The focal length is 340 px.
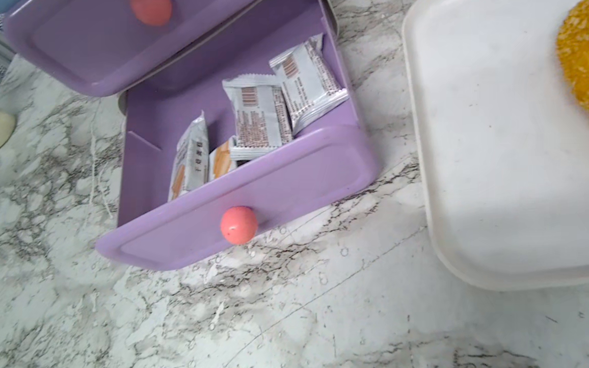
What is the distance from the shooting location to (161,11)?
0.240 meters

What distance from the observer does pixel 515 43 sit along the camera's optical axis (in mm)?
225

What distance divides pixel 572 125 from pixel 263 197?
191 mm

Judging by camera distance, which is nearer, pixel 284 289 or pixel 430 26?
pixel 284 289

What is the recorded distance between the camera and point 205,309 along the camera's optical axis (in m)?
0.270

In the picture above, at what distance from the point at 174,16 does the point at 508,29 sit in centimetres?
23.5

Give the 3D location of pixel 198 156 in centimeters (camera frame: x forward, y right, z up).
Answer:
(29.2, -7.6, 2.0)

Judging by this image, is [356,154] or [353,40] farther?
[353,40]

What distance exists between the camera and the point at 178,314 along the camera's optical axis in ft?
0.924

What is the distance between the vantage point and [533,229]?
0.570 feet

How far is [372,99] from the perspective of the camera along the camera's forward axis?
27.2cm

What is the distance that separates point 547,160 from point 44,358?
434 mm

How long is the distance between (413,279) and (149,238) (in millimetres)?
173

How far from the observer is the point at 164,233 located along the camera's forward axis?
239 millimetres

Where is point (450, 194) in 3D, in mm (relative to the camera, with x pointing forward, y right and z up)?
(204, 98, -6)

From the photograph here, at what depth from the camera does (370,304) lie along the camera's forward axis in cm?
20.7

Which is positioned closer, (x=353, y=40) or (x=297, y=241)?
(x=297, y=241)

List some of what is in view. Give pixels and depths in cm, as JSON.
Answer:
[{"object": "bottom purple drawer", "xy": [240, 200], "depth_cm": 22.2}]
